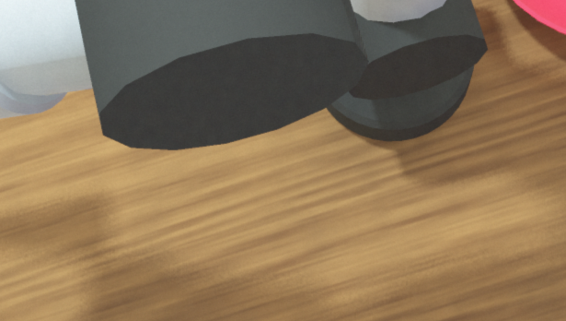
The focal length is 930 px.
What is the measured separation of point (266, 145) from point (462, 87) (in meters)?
0.137

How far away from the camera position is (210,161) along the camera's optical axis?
0.633m

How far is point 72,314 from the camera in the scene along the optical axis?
2.018ft

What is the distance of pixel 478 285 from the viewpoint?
593 mm

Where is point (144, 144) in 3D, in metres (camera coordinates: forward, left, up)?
(0.294, 0.044, 0.005)

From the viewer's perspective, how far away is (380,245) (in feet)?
1.989

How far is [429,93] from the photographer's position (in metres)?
0.593

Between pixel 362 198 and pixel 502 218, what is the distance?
92mm

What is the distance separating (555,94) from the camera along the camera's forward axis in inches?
24.42

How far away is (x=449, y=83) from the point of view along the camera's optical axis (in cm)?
59.3

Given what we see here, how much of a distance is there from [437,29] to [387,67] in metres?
0.037

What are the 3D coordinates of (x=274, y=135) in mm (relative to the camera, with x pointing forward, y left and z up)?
(633, 6, 17)

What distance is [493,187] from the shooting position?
609mm

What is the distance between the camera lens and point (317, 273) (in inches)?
23.85

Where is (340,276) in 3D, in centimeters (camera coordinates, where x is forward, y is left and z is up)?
(60.4, -3.8, -7.5)
